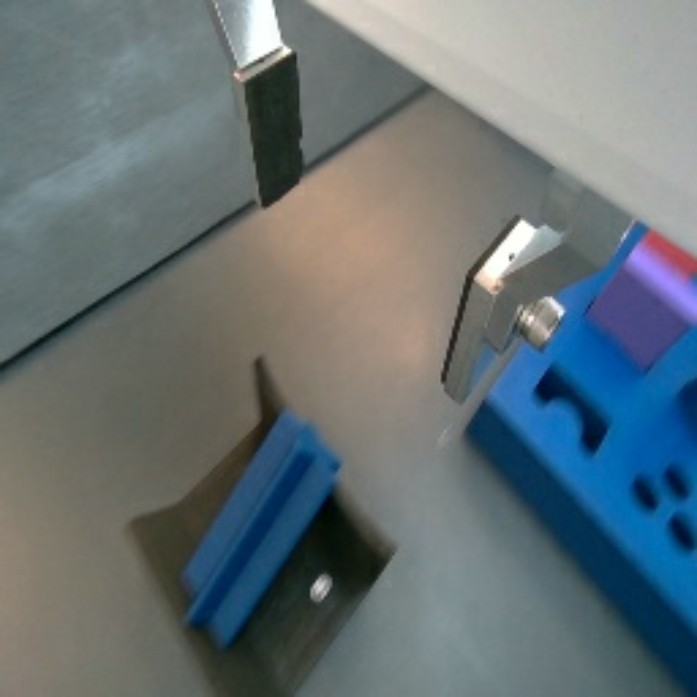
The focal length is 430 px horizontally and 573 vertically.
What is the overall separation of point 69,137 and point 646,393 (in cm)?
47.0

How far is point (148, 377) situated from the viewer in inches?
13.22

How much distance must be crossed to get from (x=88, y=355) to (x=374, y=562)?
0.836 feet

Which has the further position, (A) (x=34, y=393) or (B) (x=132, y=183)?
(B) (x=132, y=183)

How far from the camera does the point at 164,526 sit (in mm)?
270

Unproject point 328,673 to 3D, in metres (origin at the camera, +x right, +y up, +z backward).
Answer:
(-0.008, -0.154, -0.266)

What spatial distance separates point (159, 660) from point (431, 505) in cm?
19.7

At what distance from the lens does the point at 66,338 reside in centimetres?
34.2

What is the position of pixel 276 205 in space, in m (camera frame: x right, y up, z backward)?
(-0.064, 0.107, -0.424)

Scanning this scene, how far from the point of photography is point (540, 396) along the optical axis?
13.56 inches

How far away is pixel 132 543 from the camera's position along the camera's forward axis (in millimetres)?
285

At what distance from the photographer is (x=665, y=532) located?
273mm

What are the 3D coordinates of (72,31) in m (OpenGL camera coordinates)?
(-0.210, 0.186, -0.329)

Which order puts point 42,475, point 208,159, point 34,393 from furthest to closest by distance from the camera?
point 208,159, point 34,393, point 42,475

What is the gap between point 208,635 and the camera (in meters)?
0.242

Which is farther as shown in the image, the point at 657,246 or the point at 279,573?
the point at 657,246

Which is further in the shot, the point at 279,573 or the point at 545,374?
the point at 545,374

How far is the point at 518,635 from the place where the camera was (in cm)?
28.6

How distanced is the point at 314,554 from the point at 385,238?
0.238 metres

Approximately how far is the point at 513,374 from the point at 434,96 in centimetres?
33.0

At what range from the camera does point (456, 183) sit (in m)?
0.464

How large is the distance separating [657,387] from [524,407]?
0.112 m

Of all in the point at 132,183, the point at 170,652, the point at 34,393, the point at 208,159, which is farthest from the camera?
the point at 208,159
